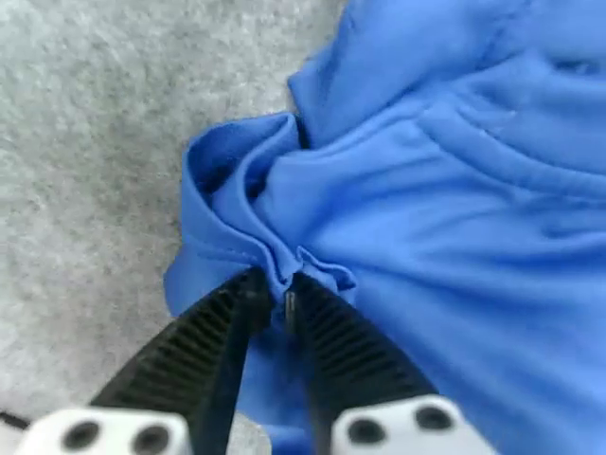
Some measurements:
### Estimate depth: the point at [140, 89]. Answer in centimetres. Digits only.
11.1

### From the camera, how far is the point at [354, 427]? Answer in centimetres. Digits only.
7.6

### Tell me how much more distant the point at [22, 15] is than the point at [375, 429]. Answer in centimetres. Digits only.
2.7

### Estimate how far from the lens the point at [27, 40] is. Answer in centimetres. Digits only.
10.7

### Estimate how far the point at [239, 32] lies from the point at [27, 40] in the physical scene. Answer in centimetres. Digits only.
5.4

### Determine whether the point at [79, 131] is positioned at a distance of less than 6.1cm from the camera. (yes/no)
No.

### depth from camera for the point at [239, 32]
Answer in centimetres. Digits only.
10.2

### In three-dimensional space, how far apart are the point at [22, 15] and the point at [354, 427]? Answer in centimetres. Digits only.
11.8

